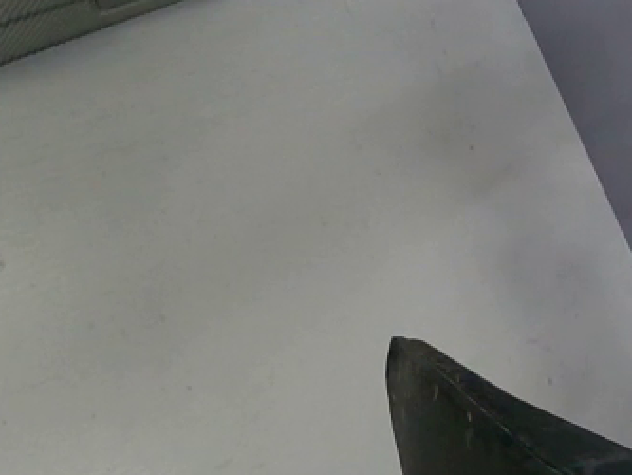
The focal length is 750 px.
Q: depth check: the surface at (105, 147) vs the surface at (441, 35), which is farther
A: surface at (441, 35)
Q: Depth check: which is nearer the camera, the surface at (12, 301) or the surface at (272, 358)?
A: surface at (12, 301)
Q: Which object lies further away from the lens, the surface at (154, 103) or the surface at (107, 411)?
A: surface at (154, 103)
Q: What's the depth of the surface at (325, 303) in this frame? Use inches. Just the number.
A: 18.3
